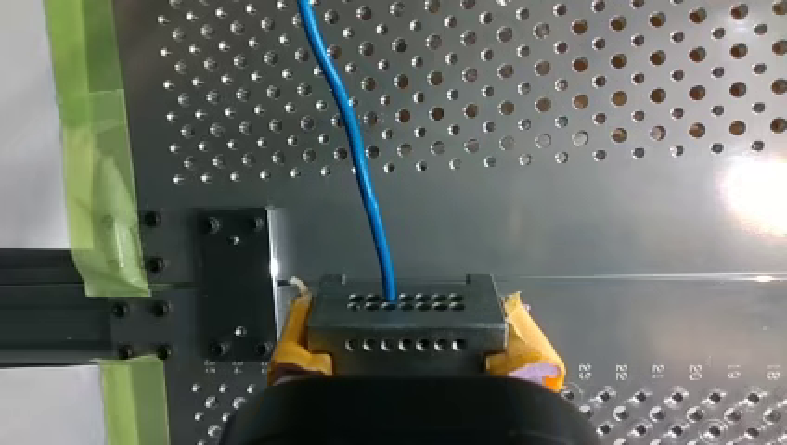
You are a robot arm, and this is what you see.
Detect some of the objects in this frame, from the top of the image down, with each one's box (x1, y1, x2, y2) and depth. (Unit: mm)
green tape: [45, 0, 150, 297]; 371 mm
black metal plate: [197, 210, 277, 360]; 363 mm
green tape: [98, 358, 169, 445]; 388 mm

